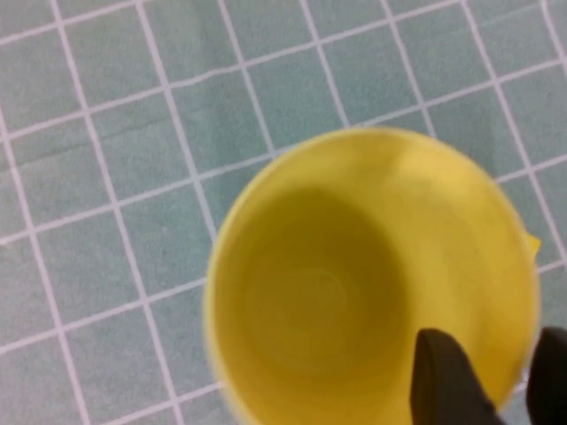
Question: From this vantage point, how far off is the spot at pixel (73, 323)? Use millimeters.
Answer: ~260 millimeters

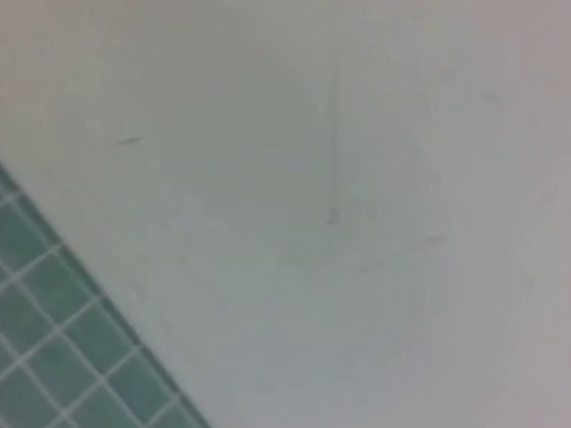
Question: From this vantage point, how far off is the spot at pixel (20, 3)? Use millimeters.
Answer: ~589 millimeters

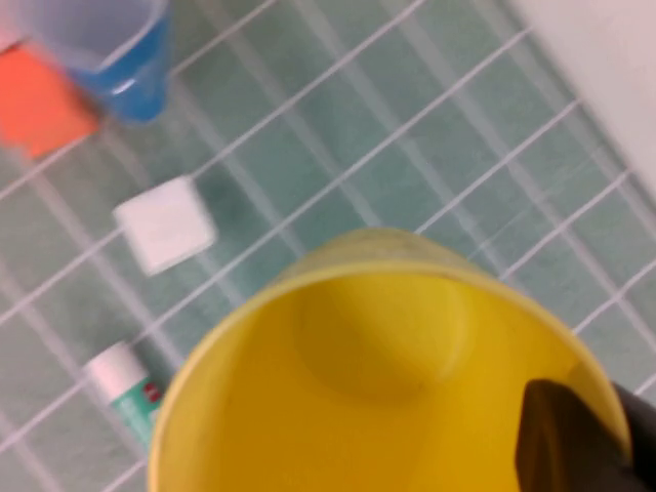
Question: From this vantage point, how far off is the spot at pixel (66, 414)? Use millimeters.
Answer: ~307 millimeters

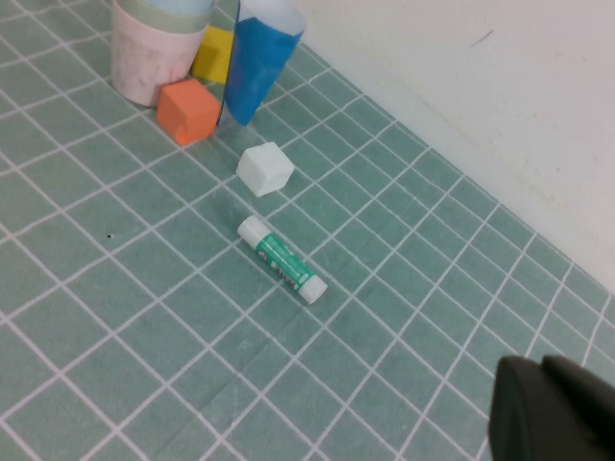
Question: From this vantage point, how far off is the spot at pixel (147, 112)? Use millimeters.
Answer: ~519 millimeters

